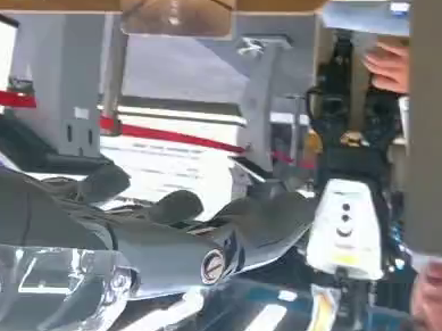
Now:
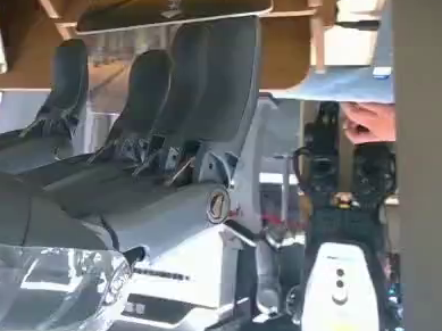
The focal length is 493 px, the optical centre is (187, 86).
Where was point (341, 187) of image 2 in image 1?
[352, 125]
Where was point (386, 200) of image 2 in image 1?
[395, 140]
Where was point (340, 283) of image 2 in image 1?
[345, 217]
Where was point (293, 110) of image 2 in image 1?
[307, 49]
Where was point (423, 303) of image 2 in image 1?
[423, 213]
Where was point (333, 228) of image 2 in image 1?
[342, 165]
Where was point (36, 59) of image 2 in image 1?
out of view
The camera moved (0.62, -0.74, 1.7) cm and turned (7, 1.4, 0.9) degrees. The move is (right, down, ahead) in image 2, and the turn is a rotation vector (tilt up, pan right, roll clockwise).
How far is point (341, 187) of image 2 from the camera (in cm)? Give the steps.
Match in image 1: (352, 125)
Lens distortion: small
Corrected for the turn = (352, 125) rotated by (-7, -1.4, -0.9) degrees = (342, 183)
Disparity in y = 183 − 187 = -4 px, too small to triangulate
Depth ≈ 197.1 cm
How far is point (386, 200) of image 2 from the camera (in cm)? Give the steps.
Match in image 1: (395, 140)
Lens distortion: small
Corrected for the turn = (395, 140) rotated by (-7, -1.4, -0.9) degrees = (386, 198)
Disparity in y = 198 − 200 = -2 px, too small to triangulate
Depth ≈ 192.4 cm
